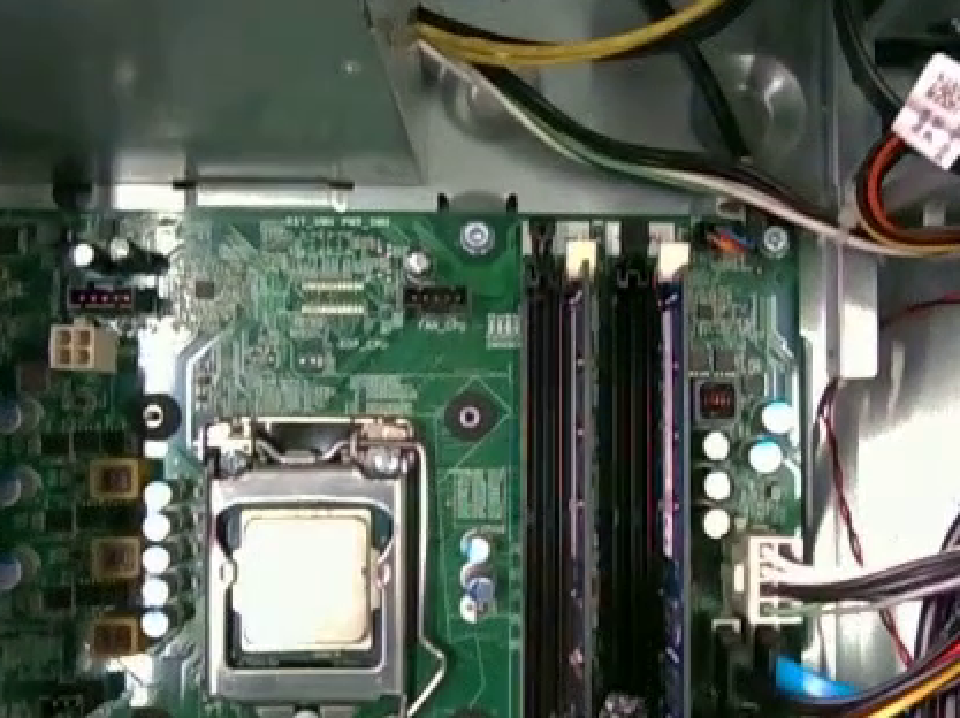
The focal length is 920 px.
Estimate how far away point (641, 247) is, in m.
0.221
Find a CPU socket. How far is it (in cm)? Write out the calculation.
Position in the image: (314, 537)
Edge pixels: (313, 419), (319, 704)
Size in pixels = sqrt((319 - 313)^2 + (704 - 419)^2) = 285 px
Real size: about 6.6 cm
Depth = focal length * real size / size in pixels = 920 * 6.6 / 285 = 21.3 cm
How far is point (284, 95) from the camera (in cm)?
16.8
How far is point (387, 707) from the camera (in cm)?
21.6
